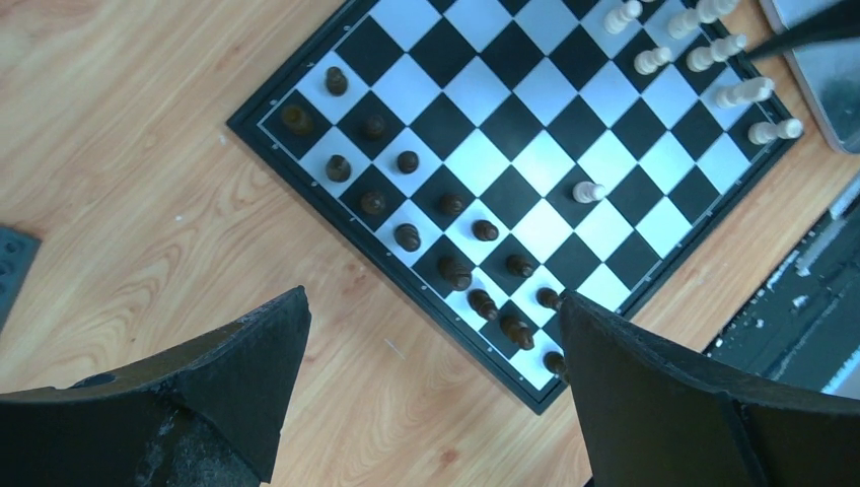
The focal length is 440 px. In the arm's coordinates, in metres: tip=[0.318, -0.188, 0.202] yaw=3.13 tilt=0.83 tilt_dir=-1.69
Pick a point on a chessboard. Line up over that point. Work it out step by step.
Chessboard: pixel (452, 109)
Where the gripper would land: (406, 256)
Error right in the picture ≈ 0.032 m
Error up in the picture ≈ 0.104 m
Picture right, in the arm's axes = (cos(yaw), sin(yaw)) = (cos(3.13), sin(3.13)) = (-1.000, 0.012)
Picture up, in the arm's axes = (-sin(yaw), cos(yaw)) = (-0.012, -1.000)
Move = error right × picture right + error up × picture up = 0.032 × (-1.000, 0.012) + 0.104 × (-0.012, -1.000) = (-0.033, -0.104) m
New position = tip + move = (0.318, -0.188) + (-0.033, -0.104) = (0.285, -0.292) m
Length of the move = √((-0.033)² + (-0.104)²) = 0.109 m
Lined up already (within 0.02 m)? 0.109 ≥ 0.02, so no
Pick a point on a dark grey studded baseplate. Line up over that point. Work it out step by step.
Dark grey studded baseplate: pixel (27, 244)
Where the gripper would land: (406, 256)
Error right in the picture ≈ -0.254 m
Error up in the picture ≈ 0.007 m
Picture right, in the arm's axes = (cos(yaw), sin(yaw)) = (cos(3.13), sin(3.13)) = (-1.000, 0.012)
Picture up, in the arm's axes = (-sin(yaw), cos(yaw)) = (-0.012, -1.000)
Move = error right × picture right + error up × picture up = -0.254 × (-1.000, 0.012) + 0.007 × (-0.012, -1.000) = (0.254, -0.010) m
New position = tip + move = (0.318, -0.188) + (0.254, -0.010) = (0.572, -0.198) m
Length of the move = √(0.254² + (-0.010)²) = 0.254 m
Lined up already (within 0.02 m)? 0.254 ≥ 0.02, so no
